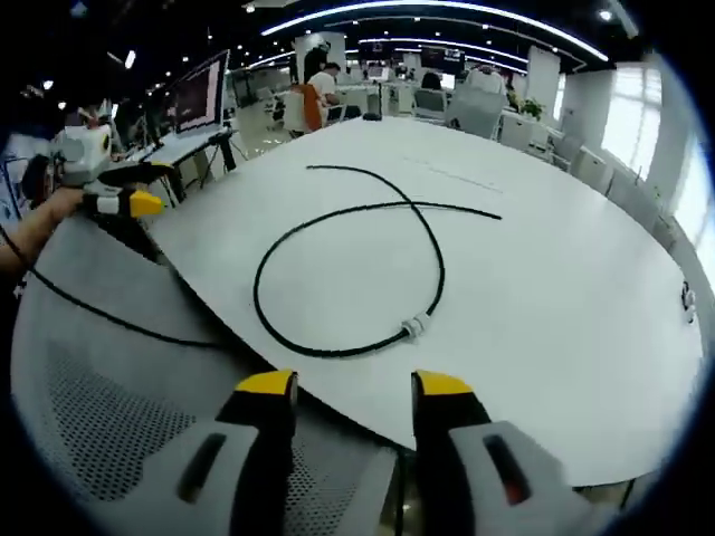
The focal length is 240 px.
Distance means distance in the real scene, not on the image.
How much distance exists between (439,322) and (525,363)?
0.115m

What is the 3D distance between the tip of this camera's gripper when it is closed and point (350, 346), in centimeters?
10.9

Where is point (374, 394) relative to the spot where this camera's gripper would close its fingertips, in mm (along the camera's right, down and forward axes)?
(12, 54, 74)

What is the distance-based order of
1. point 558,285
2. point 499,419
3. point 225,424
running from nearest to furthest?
point 225,424, point 499,419, point 558,285

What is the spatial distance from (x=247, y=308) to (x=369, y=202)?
25.1 cm

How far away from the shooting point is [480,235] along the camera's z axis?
0.321 metres

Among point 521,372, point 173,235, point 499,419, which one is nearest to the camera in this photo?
point 499,419

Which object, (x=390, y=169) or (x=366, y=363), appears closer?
(x=366, y=363)

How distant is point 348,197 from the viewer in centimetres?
39.6

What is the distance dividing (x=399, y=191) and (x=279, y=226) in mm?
213

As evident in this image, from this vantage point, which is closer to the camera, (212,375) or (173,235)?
(212,375)

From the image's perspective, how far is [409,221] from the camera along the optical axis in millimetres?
345

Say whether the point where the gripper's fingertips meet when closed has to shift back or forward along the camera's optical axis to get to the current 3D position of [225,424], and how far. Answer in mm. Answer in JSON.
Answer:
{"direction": "back", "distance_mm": 69}

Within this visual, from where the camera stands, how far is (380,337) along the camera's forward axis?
23.6 cm

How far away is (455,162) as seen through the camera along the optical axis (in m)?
0.470

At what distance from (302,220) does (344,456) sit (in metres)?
0.327

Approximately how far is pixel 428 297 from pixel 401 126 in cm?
62.4

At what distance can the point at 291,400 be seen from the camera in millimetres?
83

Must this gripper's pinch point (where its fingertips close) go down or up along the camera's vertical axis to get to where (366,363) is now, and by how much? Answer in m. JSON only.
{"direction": "down", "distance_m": 0.029}

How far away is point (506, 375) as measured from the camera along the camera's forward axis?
0.635 ft

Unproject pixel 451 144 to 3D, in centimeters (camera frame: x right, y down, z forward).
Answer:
(25.6, -34.6, 54.3)

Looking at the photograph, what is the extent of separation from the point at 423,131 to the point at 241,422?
770 millimetres

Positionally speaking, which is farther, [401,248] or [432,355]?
[401,248]

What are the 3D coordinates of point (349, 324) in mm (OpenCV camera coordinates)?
(-10, 57, 249)

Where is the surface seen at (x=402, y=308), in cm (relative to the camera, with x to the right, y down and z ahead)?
(4.9, 4.2, 25.6)

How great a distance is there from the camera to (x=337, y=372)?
0.216 m

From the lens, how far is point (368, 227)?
0.343 meters
